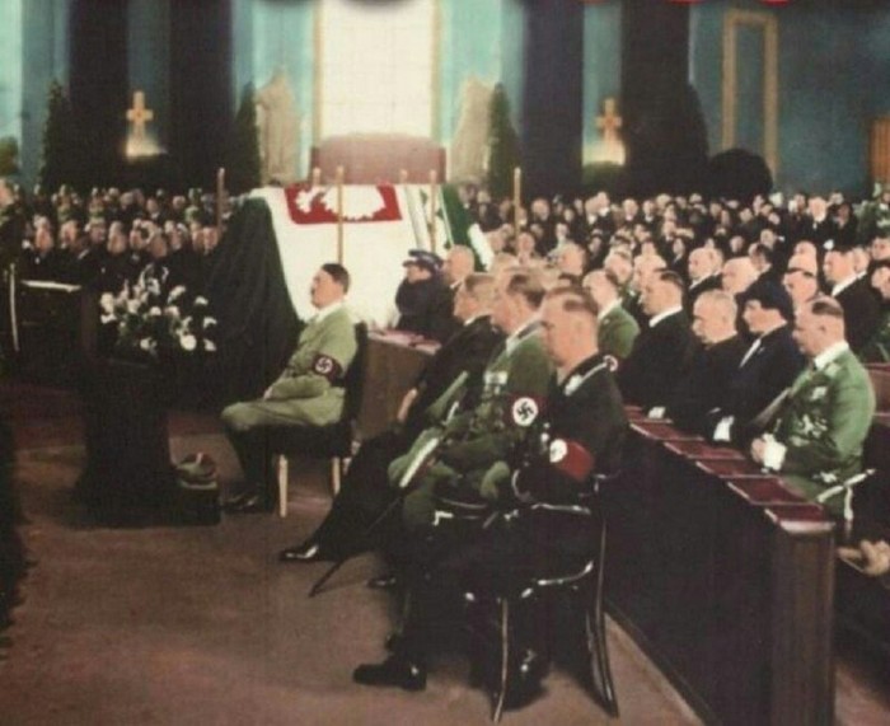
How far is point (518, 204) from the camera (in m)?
9.414
